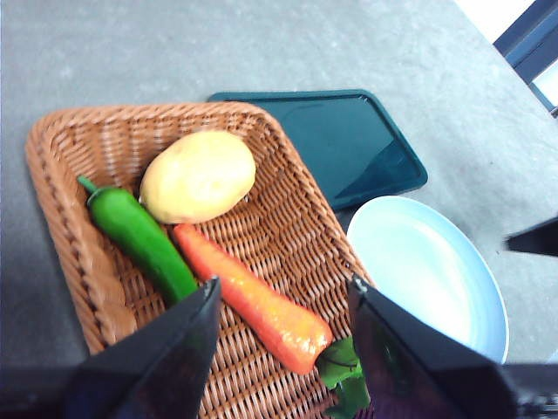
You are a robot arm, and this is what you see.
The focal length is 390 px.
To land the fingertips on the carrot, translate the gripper 2.0 cm to the left, 8.3 cm down and 12.2 cm forward.
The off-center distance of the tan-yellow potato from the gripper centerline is 6.1 cm to the left.
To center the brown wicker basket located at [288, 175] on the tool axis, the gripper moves 0.2 cm to the right and 2.0 cm down.
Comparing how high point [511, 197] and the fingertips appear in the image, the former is higher.
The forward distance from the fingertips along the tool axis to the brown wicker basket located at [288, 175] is 21.6 cm.
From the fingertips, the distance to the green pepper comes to 16.5 cm.
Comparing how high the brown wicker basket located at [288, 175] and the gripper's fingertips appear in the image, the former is higher.
